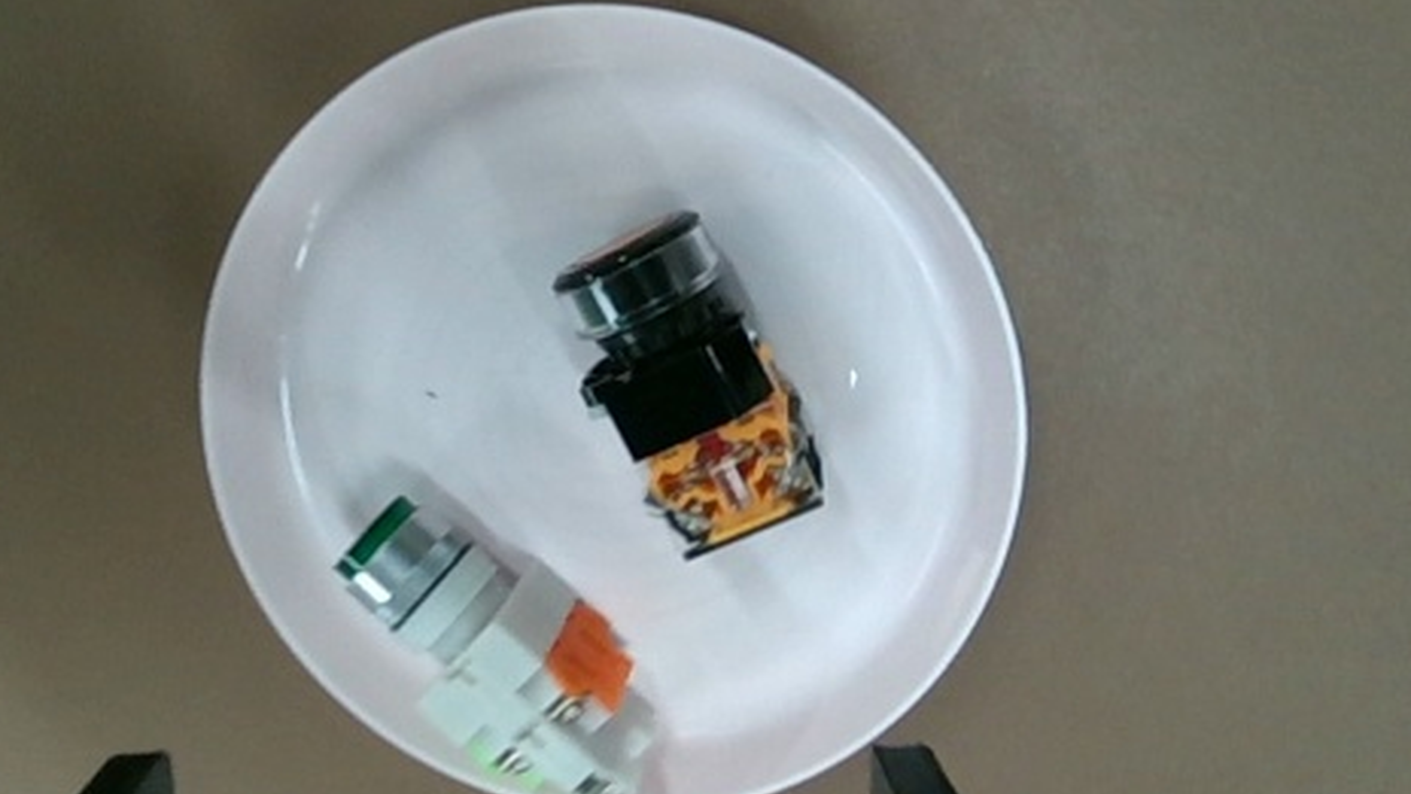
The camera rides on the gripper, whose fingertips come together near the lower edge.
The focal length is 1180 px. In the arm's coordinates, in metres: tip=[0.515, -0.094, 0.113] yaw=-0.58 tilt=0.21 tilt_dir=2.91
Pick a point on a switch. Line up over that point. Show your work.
Switch: pixel (688, 390)
Spot straight below the gripper: (645, 502)
Offset right in the picture: about 0.014 m
Offset up in the picture: about 0.034 m
Picture right, in the arm's axes = (cos(yaw), sin(yaw)) = (cos(-0.58), sin(-0.58)) = (0.836, -0.548)
Picture up, in the arm's axes = (-sin(yaw), cos(yaw)) = (0.548, 0.836)
Move = offset right * picture right + offset up * picture up = 0.014 * (0.836, -0.548) + 0.034 * (0.548, 0.836) = (0.030, 0.021) m
Goal = tip + move = (0.515, -0.094) + (0.030, 0.021) = (0.545, -0.073) m
Length of the move = sqrt(0.030^2 + 0.021^2) = 0.037 m
Lined up already (within 0.02 m)? 0.037 >= 0.02, so no
